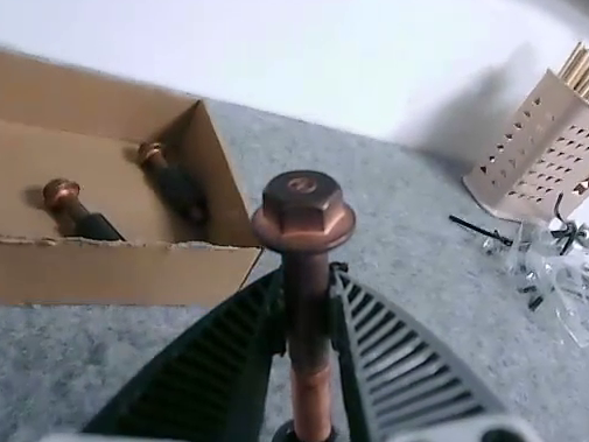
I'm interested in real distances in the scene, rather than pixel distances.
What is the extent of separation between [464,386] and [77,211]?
29.3cm

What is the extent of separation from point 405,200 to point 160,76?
288 mm

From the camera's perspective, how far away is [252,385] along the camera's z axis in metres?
0.100

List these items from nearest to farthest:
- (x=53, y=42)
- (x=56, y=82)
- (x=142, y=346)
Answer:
(x=142, y=346) → (x=56, y=82) → (x=53, y=42)

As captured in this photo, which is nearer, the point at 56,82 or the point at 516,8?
the point at 56,82

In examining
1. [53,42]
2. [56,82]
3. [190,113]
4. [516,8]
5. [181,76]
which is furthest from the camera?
[516,8]

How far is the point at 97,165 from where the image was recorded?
379 millimetres

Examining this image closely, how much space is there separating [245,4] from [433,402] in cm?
49.5

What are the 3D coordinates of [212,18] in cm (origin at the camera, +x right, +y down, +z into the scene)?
(-7.9, -19.7, 51.2)

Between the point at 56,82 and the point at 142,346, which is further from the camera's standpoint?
the point at 56,82

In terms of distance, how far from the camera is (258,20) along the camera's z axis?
20.70 inches

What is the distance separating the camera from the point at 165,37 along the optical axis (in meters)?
0.510

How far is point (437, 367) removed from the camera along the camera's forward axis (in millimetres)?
91

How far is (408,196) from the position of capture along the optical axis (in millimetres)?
588

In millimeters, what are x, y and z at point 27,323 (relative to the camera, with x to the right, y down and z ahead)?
(-128, 49, 262)

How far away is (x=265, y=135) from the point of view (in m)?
0.543

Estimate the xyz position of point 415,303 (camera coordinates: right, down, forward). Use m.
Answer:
(0.099, 0.068, 0.427)

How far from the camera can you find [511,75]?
67.3cm

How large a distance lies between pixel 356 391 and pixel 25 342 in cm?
21.4

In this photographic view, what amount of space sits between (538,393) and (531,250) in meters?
0.243

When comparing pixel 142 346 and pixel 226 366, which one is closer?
pixel 226 366

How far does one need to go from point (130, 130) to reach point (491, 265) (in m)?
0.379

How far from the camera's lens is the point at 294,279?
0.390 feet
